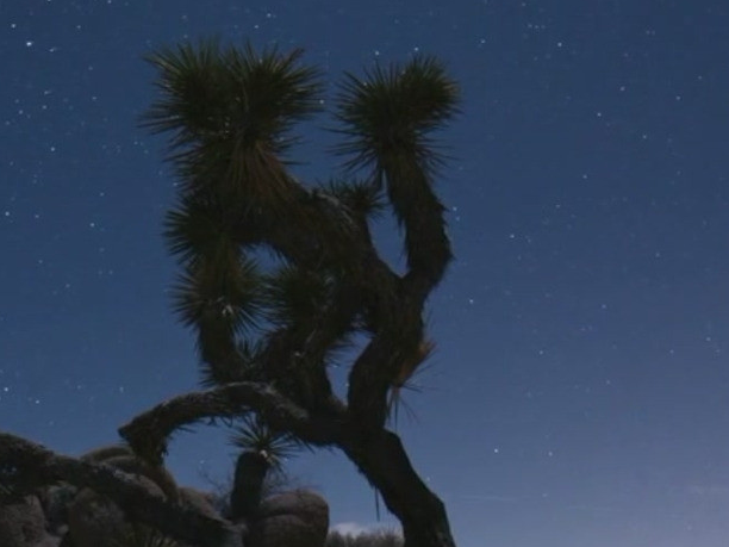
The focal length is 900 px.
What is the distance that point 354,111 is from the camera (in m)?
10.3

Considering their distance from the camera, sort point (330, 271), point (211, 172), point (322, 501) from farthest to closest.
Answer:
point (322, 501)
point (330, 271)
point (211, 172)

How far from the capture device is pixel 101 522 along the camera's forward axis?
41.5 feet

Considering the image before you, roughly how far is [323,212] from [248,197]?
0.84 metres

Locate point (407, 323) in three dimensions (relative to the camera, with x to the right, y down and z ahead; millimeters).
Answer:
(472, 548, 9993)

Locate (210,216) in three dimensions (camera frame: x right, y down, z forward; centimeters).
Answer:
(-201, -75, 1153)

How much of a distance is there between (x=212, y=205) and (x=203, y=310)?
1442 mm

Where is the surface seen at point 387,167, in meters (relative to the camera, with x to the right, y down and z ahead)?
(0.26, -1.18, 10.02)

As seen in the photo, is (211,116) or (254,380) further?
(254,380)

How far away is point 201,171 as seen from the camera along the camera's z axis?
9.56 meters

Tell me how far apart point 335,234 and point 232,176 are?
1.32 metres

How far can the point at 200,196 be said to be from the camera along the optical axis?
37.7 ft

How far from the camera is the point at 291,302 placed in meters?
11.6

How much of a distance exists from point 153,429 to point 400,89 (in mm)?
4920

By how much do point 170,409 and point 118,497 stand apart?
1.17 meters

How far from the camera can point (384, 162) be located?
33.0ft

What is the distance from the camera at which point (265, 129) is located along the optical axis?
9.53m

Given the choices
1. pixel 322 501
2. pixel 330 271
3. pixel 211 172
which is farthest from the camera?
pixel 322 501

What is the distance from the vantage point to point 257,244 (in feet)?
38.7

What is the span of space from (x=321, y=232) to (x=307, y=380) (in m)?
1.86

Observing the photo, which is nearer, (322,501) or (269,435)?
(269,435)

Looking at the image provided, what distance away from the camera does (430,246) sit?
1016cm

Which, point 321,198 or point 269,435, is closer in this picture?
point 321,198
